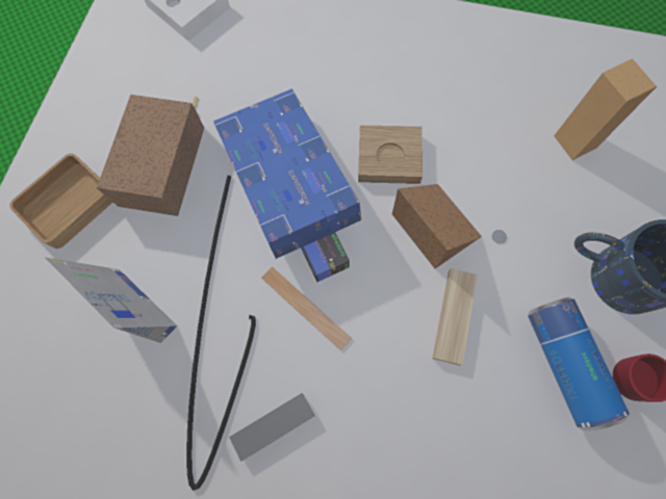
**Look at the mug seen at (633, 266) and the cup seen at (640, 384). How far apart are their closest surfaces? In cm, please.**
5 cm

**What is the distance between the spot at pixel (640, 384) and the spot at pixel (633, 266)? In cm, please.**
14 cm

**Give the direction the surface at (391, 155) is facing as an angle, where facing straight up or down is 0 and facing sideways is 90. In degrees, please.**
0 deg

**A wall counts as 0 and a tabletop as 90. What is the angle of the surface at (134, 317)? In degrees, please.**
13 deg

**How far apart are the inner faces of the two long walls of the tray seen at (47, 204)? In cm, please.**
8 cm

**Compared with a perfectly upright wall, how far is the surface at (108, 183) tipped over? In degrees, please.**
88 deg

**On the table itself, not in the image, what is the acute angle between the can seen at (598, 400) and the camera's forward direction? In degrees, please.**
12 deg

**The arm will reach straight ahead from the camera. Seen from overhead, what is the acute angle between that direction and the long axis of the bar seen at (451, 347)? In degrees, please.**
19 deg

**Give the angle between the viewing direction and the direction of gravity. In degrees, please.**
18 deg

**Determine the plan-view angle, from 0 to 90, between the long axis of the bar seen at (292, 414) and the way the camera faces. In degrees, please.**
64 deg

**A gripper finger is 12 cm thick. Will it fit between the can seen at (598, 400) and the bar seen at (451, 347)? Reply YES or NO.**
NO

